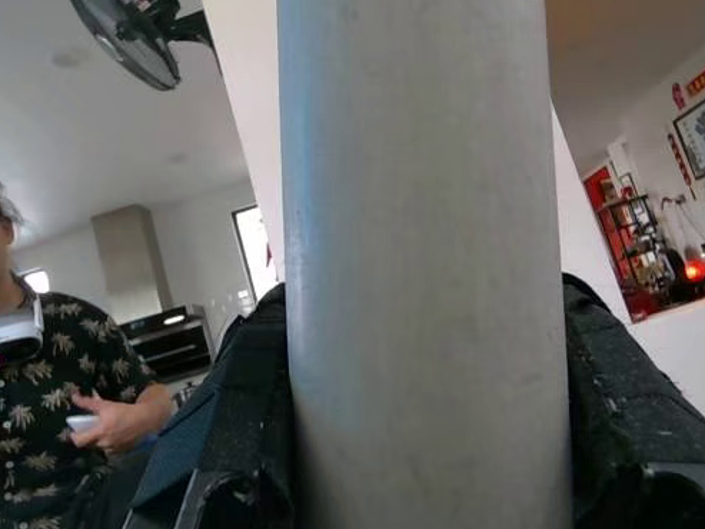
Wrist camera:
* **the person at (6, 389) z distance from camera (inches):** 40.8
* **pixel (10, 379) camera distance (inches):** 41.1
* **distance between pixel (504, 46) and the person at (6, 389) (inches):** 46.6
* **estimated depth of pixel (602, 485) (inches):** 2.4
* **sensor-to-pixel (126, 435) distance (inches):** 40.0
